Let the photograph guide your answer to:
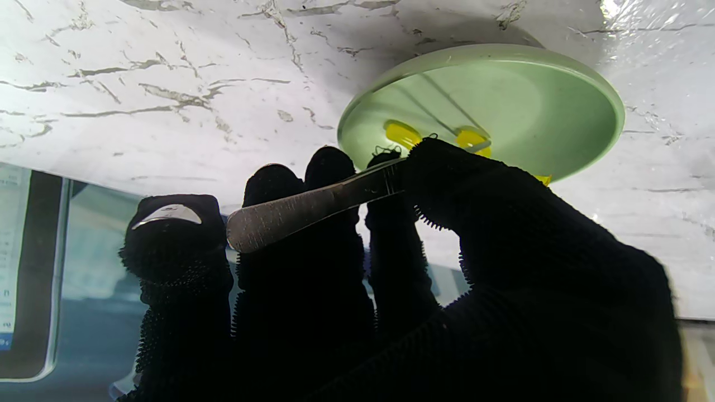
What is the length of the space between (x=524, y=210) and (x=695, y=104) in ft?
0.352

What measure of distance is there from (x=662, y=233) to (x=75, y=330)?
63.8 cm

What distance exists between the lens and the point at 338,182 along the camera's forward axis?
0.368 ft

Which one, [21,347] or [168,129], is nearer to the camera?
[168,129]

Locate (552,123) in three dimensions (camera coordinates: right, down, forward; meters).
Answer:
(0.080, -0.030, 0.118)

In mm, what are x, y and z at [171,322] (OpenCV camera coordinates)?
(-50, 35, 86)

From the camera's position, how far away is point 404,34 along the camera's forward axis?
10.0 cm

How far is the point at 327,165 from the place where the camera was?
11.6 cm

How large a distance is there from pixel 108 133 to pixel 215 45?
14.2cm

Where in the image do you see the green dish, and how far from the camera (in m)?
[536,106], 0.116 m

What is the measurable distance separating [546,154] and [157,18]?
0.532ft

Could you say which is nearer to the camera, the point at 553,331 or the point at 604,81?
the point at 553,331

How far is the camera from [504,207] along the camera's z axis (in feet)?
0.211

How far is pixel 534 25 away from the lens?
9.0 cm

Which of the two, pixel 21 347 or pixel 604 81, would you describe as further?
pixel 21 347

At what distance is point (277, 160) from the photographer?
207mm

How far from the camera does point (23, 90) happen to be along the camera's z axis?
0.557 ft

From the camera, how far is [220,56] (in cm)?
12.3
